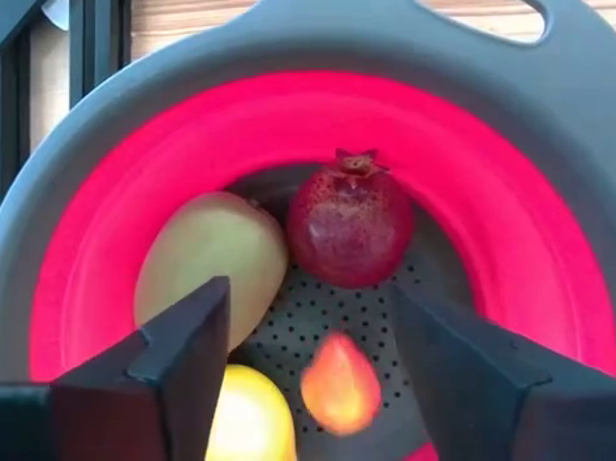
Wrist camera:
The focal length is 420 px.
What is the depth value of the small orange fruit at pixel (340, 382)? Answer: 7 inches
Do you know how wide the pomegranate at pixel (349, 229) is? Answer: 2 inches
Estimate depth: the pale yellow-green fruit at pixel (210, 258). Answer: 6 inches
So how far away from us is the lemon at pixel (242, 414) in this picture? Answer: 6 inches
